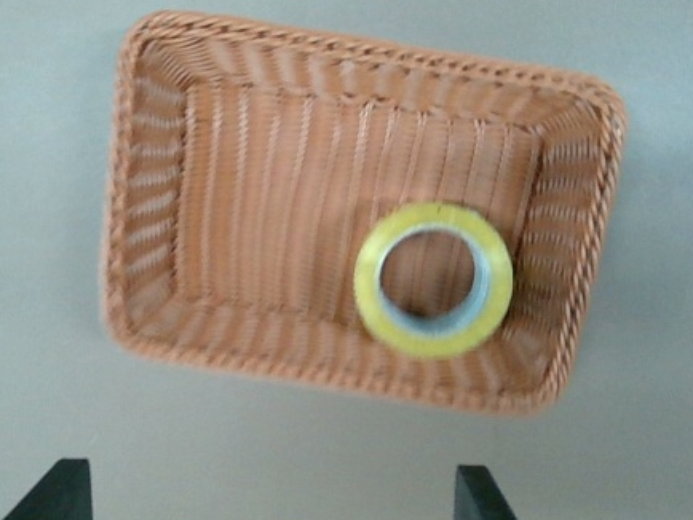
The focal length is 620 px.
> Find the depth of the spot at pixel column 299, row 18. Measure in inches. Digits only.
18.3
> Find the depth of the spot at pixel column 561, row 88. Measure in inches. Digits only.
16.5
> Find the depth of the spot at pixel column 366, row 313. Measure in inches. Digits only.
18.0
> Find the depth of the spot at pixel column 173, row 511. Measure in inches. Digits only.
21.3
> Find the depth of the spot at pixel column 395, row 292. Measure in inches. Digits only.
19.9
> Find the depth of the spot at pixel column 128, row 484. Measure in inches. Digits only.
21.1
